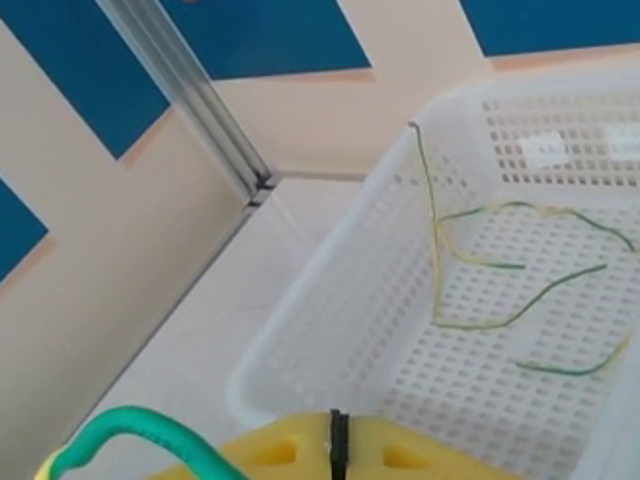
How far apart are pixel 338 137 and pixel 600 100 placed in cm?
32.5

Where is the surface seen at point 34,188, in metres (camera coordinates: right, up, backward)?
(-0.293, 0.054, -0.788)

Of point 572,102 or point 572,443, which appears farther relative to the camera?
point 572,102

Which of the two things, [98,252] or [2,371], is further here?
[98,252]

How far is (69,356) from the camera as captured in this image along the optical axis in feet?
2.731

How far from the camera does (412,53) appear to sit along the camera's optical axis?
0.675m

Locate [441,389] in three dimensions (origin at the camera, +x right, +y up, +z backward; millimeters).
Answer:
(89, -108, -567)

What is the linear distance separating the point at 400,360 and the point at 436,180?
0.156m

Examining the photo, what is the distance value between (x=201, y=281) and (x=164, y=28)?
0.286 m

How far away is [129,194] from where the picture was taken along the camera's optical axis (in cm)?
86.9

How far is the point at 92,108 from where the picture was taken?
2.714ft

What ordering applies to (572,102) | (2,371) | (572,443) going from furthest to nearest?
(2,371) > (572,102) > (572,443)

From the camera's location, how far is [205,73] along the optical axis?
885 millimetres

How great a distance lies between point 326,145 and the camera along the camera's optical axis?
858mm

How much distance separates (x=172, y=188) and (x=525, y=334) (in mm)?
493

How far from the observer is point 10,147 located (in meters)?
0.765

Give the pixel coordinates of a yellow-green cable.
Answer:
(194, 461)

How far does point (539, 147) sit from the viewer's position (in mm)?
636
